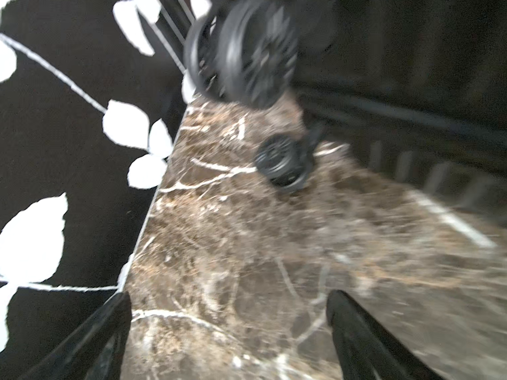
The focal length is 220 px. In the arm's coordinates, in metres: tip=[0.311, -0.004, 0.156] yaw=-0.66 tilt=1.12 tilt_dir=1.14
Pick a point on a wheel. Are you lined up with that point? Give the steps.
Wheel: at (284, 163)
Where the gripper would land if lowered straight down: (296, 321)
Error right in the picture ≈ 0.021 m, ignoring height (the point only appears left of the landing spot because of the viewpoint)
Error up in the picture ≈ 0.125 m
Picture right, in the arm's axes = (cos(yaw), sin(yaw)) = (cos(-0.66), sin(-0.66)) = (0.790, -0.613)
Picture up, in the arm's axes = (-sin(yaw), cos(yaw)) = (0.613, 0.790)
Move = error right · picture right + error up · picture up = 0.021 · (0.790, -0.613) + 0.125 · (0.613, 0.790) = (0.093, 0.086) m
Target = tip + move = (0.311, -0.004) + (0.093, 0.086) = (0.404, 0.082) m
Length of the move = √(0.093² + 0.086²) = 0.127 m
Lined up (within 0.02 m)? 0.127 ≥ 0.02, so no
